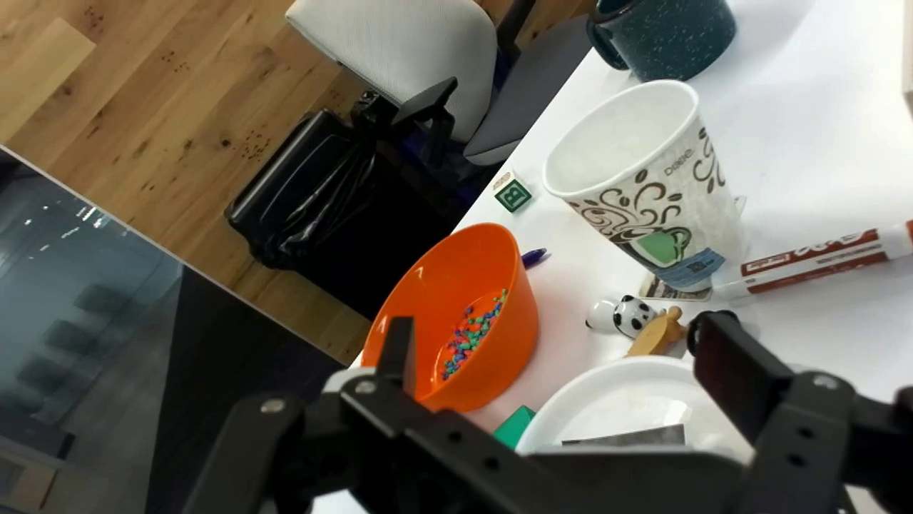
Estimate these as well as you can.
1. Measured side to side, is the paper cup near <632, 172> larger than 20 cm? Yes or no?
No.
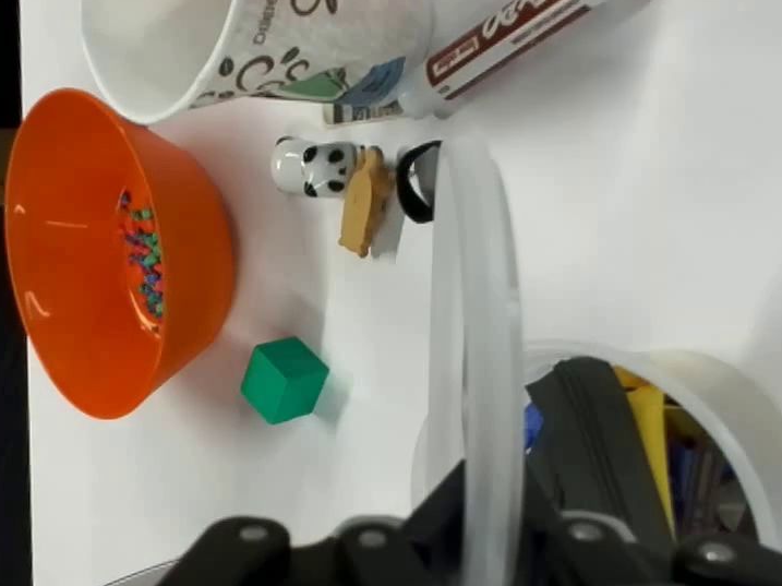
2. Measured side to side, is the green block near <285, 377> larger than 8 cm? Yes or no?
No.
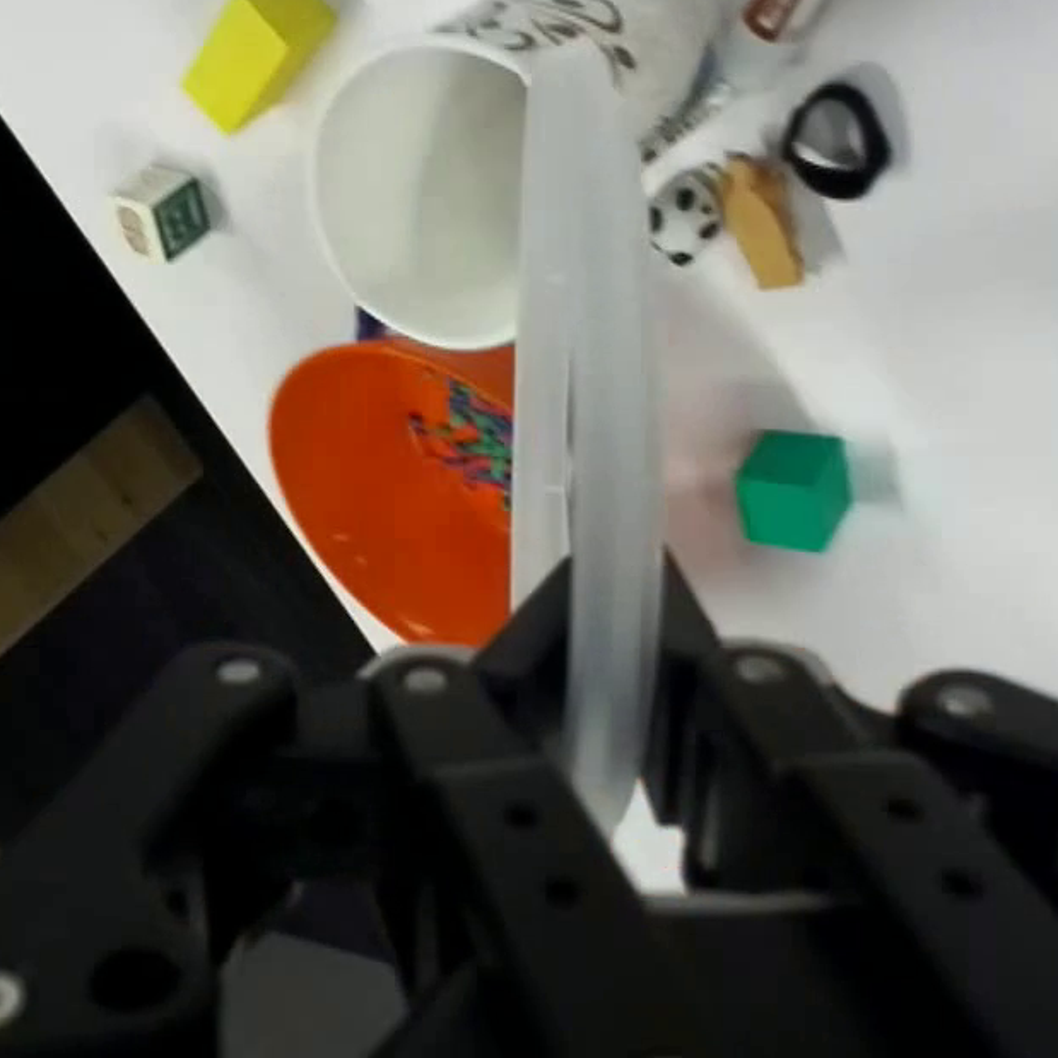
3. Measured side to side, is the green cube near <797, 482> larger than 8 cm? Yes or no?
No.
